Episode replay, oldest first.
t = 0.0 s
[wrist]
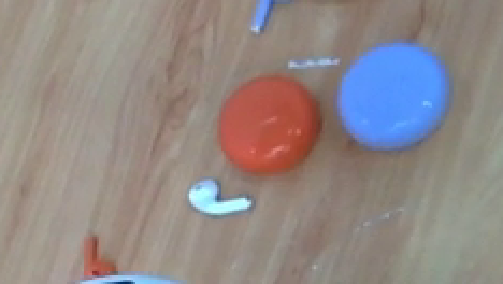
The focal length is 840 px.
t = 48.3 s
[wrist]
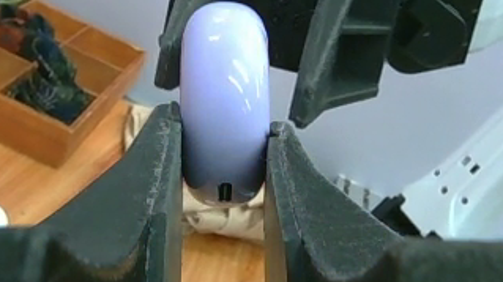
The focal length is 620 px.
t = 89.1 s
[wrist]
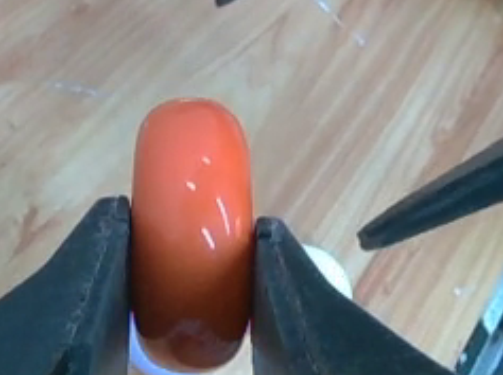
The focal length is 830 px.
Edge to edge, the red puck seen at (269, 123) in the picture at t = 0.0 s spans 4.9 centimetres.
